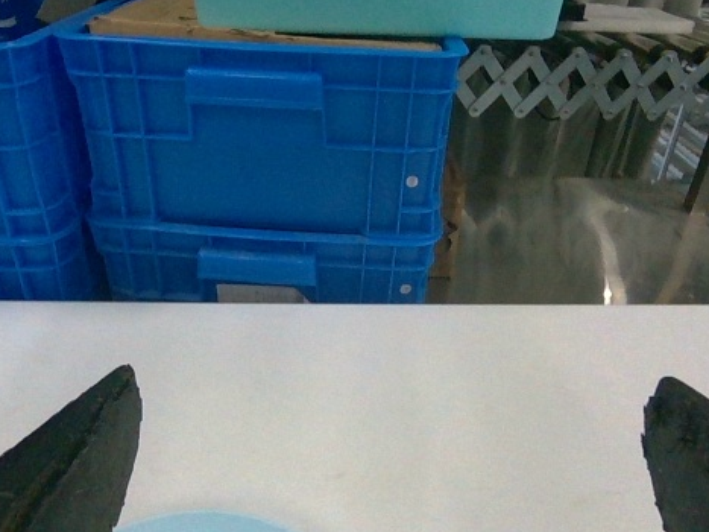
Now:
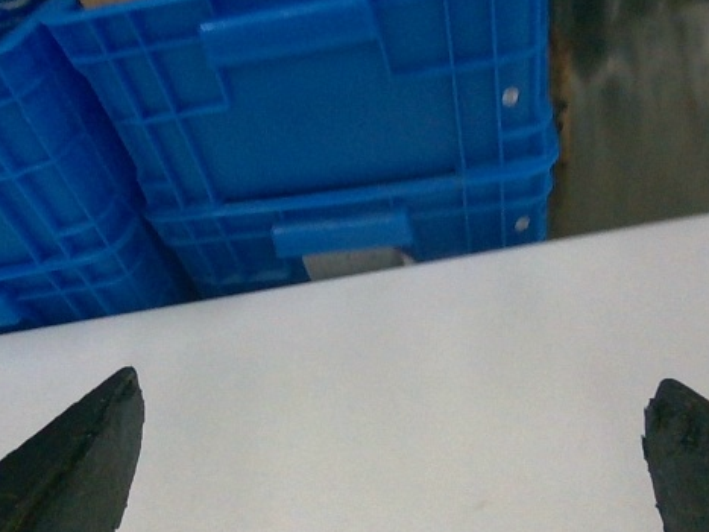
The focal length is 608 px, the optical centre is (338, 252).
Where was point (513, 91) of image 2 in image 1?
[415, 179]
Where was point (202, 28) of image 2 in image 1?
[188, 70]
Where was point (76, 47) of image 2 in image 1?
[76, 61]
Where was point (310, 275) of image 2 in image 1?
[219, 301]
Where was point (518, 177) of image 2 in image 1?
[409, 246]
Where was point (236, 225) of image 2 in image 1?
[167, 243]
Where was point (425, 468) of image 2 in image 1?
[297, 449]
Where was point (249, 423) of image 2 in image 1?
[148, 400]
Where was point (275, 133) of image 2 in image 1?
[222, 169]
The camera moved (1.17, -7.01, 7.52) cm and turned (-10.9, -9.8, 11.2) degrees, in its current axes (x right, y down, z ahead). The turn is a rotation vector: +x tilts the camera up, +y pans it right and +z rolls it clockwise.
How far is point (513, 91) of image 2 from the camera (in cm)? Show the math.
In image 1: (415, 179)
Lens distortion: small
With the camera's turn undone = (415, 179) rotated by (10.9, 9.8, -11.2) degrees = (501, 27)
Shift in y = 27 - 91 = -64 px
Pixels from centre = 27 - 252 = -225 px
Depth = (focal length * move down - pixels from centre * move ahead) / shift = (608 * (-7.01) - (-225) * 7.52) / (-64) = (-4262.08 - (-1692)) / (-64) = -2570.08 / (-64) = 40.2 cm
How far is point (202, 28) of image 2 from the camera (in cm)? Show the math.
In image 1: (188, 70)
Lens distortion: small
With the camera's turn undone = (188, 70) rotated by (10.9, 9.8, -11.2) degrees = (243, -31)
Shift in y = -31 - 28 = -59 px
Pixels from centre = -31 - 252 = -283 px
Depth = (focal length * move down - pixels from centre * move ahead) / shift = (608 * (-7.01) - (-283) * 7.52) / (-59) = (-4262.08 - (-2128.16)) / (-59) = -2133.92 / (-59) = 36.2 cm
